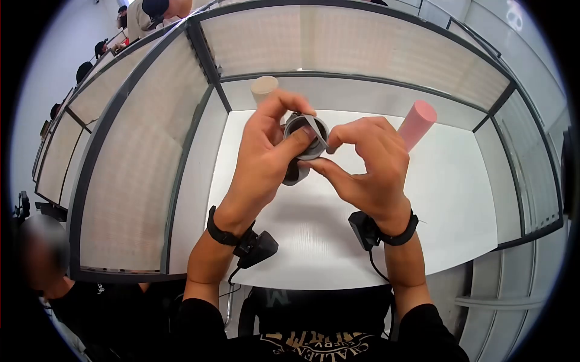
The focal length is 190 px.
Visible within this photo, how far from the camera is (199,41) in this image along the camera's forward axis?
30.7 centimetres

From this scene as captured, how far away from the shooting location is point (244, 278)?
0.360 meters

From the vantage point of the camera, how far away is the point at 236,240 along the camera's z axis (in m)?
0.232

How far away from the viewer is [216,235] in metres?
0.226

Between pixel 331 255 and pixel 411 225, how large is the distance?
21.2 cm

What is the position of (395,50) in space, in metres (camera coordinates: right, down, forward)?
(0.243, -0.294, 0.323)

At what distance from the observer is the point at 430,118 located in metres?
0.291

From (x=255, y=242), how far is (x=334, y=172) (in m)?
0.136

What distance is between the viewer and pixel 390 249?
255mm

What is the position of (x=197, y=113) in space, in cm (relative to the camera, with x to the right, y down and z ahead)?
(-22.8, -14.3, 38.1)

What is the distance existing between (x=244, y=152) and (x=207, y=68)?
1.149 feet

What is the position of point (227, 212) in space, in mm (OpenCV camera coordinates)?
(-75, 45, 200)

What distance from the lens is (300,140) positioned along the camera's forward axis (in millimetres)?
184

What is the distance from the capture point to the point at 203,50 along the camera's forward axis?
0.333m

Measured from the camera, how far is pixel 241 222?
21.9cm
